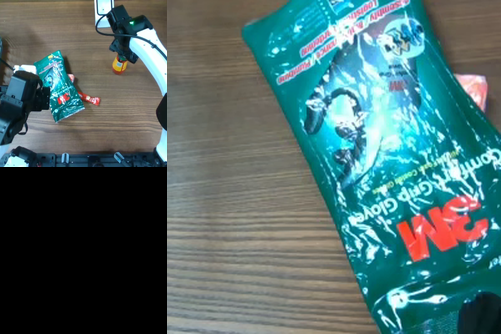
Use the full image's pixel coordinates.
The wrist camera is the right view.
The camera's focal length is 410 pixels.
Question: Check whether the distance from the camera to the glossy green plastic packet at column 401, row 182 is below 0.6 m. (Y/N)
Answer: Y.

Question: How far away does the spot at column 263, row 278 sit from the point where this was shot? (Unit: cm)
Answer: 32.1 cm.

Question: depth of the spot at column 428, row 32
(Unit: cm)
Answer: 30.0 cm.

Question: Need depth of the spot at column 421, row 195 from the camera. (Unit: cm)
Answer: 29.4 cm.

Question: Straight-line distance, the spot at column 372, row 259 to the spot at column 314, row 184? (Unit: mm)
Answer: 76 mm.

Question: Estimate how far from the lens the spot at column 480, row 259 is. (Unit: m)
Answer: 0.280 m.

